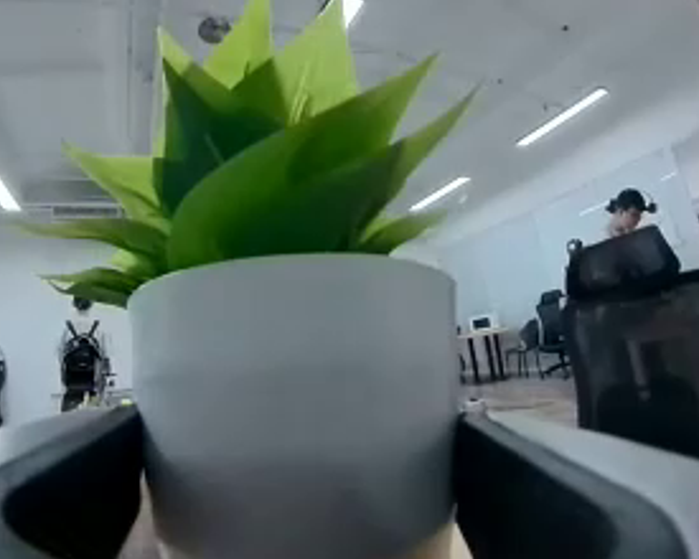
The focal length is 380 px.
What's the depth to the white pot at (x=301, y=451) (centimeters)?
Approximately 9.0 centimeters
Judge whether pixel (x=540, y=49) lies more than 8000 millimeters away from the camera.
No
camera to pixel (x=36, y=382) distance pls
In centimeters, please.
Approximately 371.7 centimeters
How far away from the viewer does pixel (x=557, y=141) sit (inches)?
Approximately 190.8 inches
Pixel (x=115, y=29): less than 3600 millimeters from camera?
Yes
